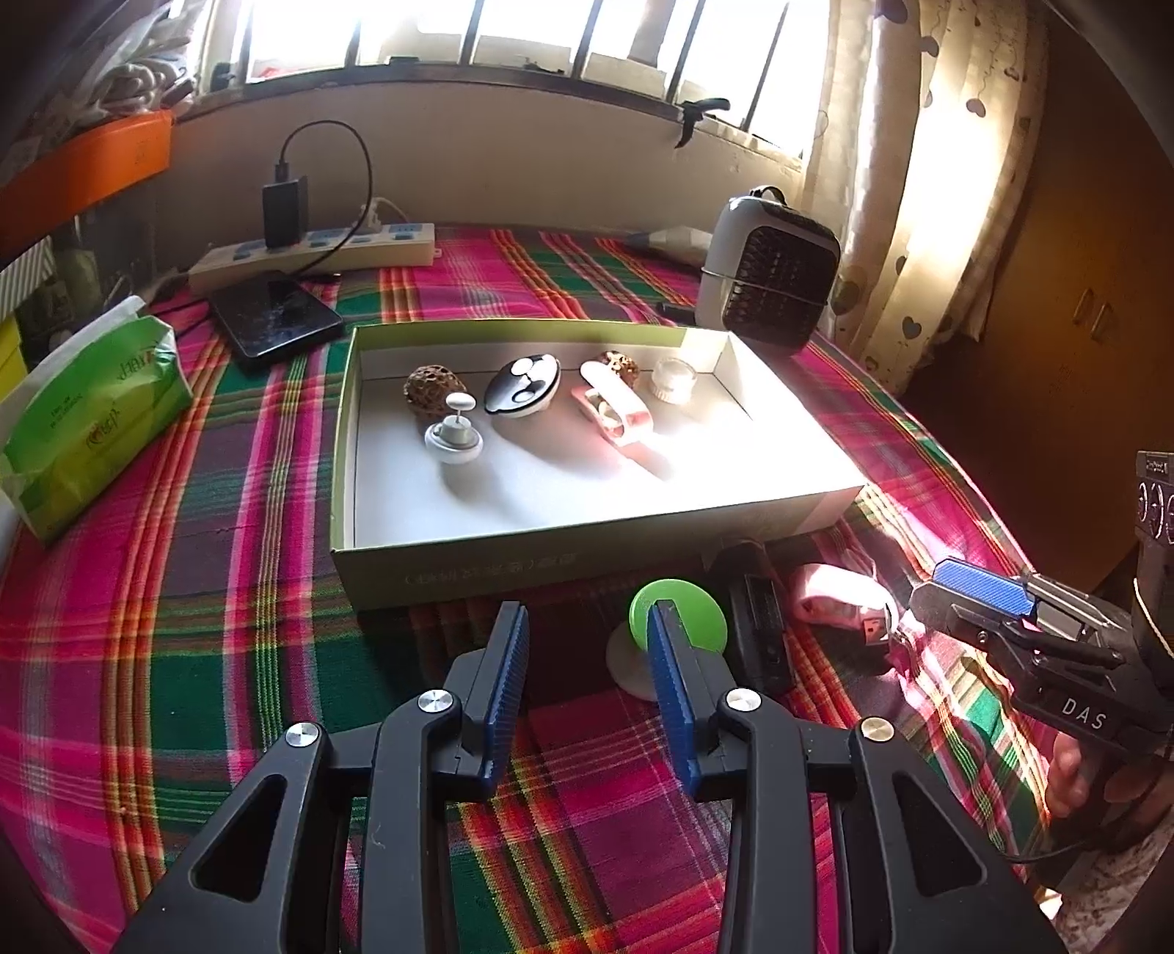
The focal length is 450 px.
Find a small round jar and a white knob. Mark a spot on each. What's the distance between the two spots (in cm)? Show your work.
Small round jar: at (673, 376), depth ≈ 26.2 cm
White knob: at (456, 441), depth ≈ 18.8 cm
Offset in the image plane ≈ 11.9 cm
Depth offset = 26.2 − 18.8 = 7.4 cm
Distance = √(offset in the image plane² + depth offset²) = √(11.9² + 7.4²) = 14.0 cm
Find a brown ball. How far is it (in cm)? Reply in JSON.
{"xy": [435, 384], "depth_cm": 19.4}
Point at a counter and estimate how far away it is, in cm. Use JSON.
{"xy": [221, 588], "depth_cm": 13.1}
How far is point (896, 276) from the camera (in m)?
0.661
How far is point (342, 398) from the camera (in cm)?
16.3
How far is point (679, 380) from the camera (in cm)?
26.2
